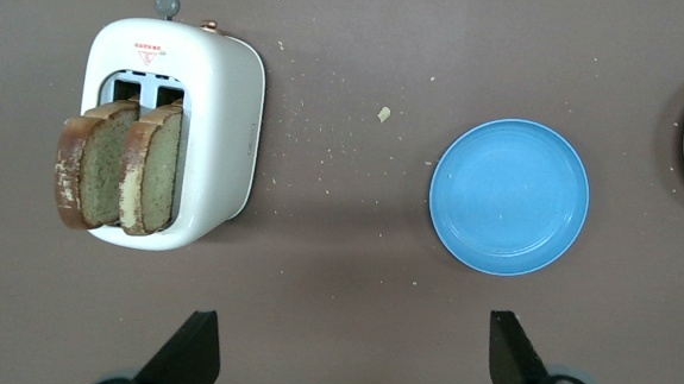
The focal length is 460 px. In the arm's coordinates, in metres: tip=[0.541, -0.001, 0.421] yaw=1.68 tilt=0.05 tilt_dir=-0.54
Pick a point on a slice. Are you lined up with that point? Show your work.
Slice: at (88, 158)
Where the gripper would land: (386, 153)
Error right in the picture ~ -0.236 m
Error up in the picture ~ 0.031 m
Picture right, in the arm's axes = (cos(yaw), sin(yaw)) = (cos(1.68), sin(1.68)) = (-0.109, 0.994)
Picture up, in the arm's axes = (-sin(yaw), cos(yaw)) = (-0.994, -0.109)
Move = error right * picture right + error up * picture up = -0.236 * (-0.109, 0.994) + 0.031 * (-0.994, -0.109) = (-0.005, -0.238) m
New position = tip + move = (0.541, -0.001) + (-0.005, -0.238) = (0.536, -0.239) m
Distance to move = sqrt((-0.005)**2 + (-0.238)**2) = 0.238 m
Lined up (within 0.02 m)? 0.238 >= 0.02, so no
